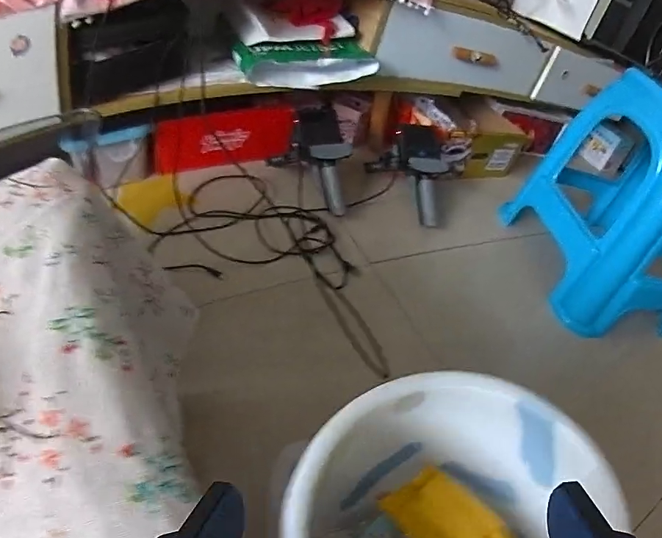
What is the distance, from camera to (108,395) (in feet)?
0.651

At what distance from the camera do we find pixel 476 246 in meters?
0.912

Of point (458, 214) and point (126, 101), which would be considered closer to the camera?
point (126, 101)

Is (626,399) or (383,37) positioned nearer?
(626,399)

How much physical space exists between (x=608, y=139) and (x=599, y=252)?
0.955 meters

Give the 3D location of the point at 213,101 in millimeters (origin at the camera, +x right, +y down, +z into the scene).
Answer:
(-238, -339, 834)

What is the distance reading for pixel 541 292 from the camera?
85.5 centimetres

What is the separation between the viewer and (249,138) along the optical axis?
0.902m

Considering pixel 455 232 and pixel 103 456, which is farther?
pixel 455 232

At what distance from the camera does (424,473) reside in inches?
10.69

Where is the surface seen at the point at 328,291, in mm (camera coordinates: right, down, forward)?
(-5, 36, 738)

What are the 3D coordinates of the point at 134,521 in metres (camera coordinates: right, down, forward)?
(-0.089, 0.100, 0.157)

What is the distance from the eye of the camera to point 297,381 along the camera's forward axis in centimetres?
60.6

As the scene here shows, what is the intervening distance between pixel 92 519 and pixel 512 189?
3.872 ft

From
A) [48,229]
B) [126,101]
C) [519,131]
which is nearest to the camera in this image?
[48,229]

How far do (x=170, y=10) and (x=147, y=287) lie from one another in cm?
55.7

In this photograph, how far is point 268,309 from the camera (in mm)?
688

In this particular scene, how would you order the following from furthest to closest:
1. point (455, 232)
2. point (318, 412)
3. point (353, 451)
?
point (455, 232) → point (318, 412) → point (353, 451)

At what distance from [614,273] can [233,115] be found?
78.2 cm

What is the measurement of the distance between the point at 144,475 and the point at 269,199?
744 millimetres

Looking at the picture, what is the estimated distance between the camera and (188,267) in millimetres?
724

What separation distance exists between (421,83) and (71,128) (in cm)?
72.9

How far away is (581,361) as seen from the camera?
741mm
